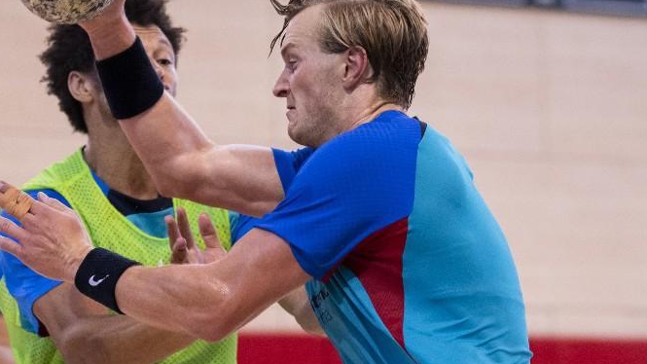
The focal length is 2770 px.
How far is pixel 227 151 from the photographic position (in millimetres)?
6134

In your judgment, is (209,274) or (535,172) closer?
(209,274)

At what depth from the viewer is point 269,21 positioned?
1695 cm

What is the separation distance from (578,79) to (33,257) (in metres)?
13.0

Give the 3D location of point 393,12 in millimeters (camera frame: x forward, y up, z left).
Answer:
(5300, 324, -134)

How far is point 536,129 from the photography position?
17.9m

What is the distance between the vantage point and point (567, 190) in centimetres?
1795

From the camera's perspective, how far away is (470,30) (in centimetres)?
1761

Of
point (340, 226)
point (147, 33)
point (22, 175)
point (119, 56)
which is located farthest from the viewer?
point (22, 175)

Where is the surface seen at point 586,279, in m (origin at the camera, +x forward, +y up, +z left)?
(17.92, -0.63, -1.69)

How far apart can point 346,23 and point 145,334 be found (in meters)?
0.88

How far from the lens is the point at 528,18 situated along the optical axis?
1781cm

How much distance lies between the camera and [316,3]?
5.47 meters

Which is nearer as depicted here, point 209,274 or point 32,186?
point 209,274

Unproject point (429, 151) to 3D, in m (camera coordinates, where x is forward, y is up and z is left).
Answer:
(4.93, 0.05, -0.19)

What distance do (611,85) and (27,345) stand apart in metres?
12.0

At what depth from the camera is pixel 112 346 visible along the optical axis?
582 centimetres

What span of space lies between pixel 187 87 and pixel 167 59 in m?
9.55

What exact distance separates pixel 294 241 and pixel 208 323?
0.83ft

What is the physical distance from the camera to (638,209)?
18261 millimetres

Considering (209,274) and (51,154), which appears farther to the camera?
(51,154)

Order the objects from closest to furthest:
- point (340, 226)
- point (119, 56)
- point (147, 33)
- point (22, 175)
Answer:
point (340, 226), point (119, 56), point (147, 33), point (22, 175)

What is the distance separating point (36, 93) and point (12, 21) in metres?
0.45
